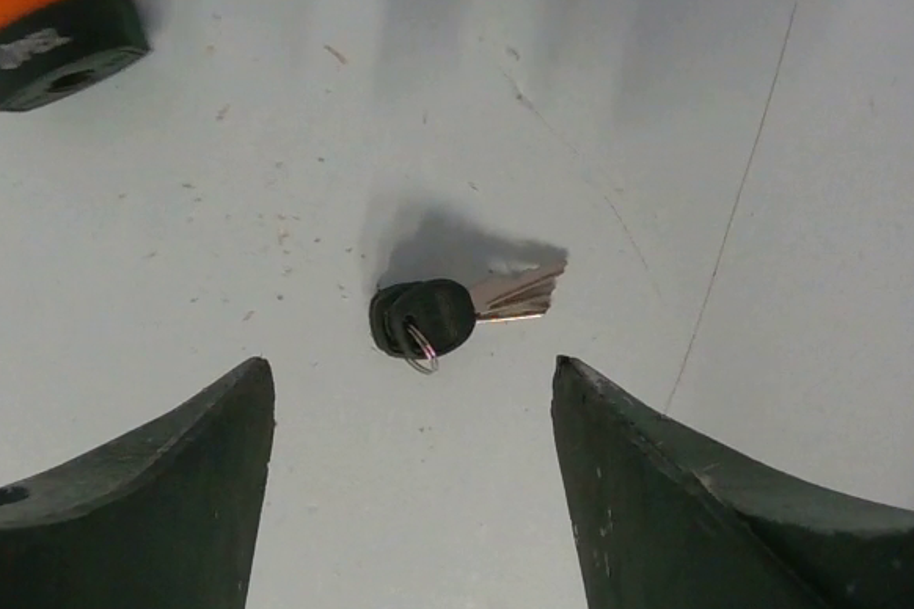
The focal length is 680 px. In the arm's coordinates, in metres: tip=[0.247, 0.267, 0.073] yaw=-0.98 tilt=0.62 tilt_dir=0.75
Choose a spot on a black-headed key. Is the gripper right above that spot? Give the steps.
Black-headed key: pixel (443, 313)
Where the gripper would land: (432, 316)
Error right in the image ≈ 0.003 m
Error up in the image ≈ 0.001 m
Image right, in the arm's axes = (cos(yaw), sin(yaw)) = (cos(-0.98), sin(-0.98)) = (0.557, -0.830)
Image up, in the arm's axes = (-sin(yaw), cos(yaw)) = (0.830, 0.557)
Move = error right * image right + error up * image up = 0.003 * (0.557, -0.830) + 0.001 * (0.830, 0.557) = (0.003, -0.002) m
Target = tip + move = (0.247, 0.267) + (0.003, -0.002) = (0.250, 0.265) m
Length of the move = sqrt(0.003^2 + (-0.002)^2) = 0.004 m
Lined up (within 0.02 m)? 0.004 < 0.02, so yes
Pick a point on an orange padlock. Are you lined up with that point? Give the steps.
Orange padlock: pixel (36, 3)
Where the gripper would land: (432, 316)
Error right in the image ≈ -0.099 m
Error up in the image ≈ 0.083 m
Image right, in the arm's axes = (cos(yaw), sin(yaw)) = (cos(-0.98), sin(-0.98)) = (0.557, -0.830)
Image up, in the arm's axes = (-sin(yaw), cos(yaw)) = (0.830, 0.557)
Move = error right * image right + error up * image up = -0.099 * (0.557, -0.830) + 0.083 * (0.830, 0.557) = (0.014, 0.128) m
Target = tip + move = (0.247, 0.267) + (0.014, 0.128) = (0.261, 0.395) m
Length of the move = sqrt(0.014^2 + 0.128^2) = 0.129 m
Lined up (within 0.02 m)? 0.129 >= 0.02, so no
